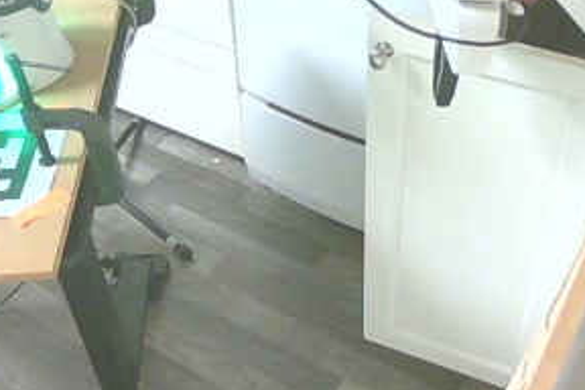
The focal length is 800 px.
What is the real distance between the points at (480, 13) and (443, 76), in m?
0.144
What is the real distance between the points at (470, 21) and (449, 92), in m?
0.163
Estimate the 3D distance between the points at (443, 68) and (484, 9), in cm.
13.4
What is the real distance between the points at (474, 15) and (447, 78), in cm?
14.5
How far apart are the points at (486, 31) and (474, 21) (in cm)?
1.7
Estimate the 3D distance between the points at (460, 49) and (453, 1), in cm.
4.9
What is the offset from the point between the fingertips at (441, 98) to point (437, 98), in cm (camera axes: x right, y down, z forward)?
-0.5, 0.0, -1.1
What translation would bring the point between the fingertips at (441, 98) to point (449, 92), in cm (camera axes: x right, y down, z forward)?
0.9, -0.7, -1.6
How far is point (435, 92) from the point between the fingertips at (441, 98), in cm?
2.2
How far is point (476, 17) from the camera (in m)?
0.786
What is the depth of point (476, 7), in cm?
78.7
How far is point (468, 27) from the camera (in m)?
0.788
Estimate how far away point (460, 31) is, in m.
0.789
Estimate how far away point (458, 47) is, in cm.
79.6
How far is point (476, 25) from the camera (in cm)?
78.8
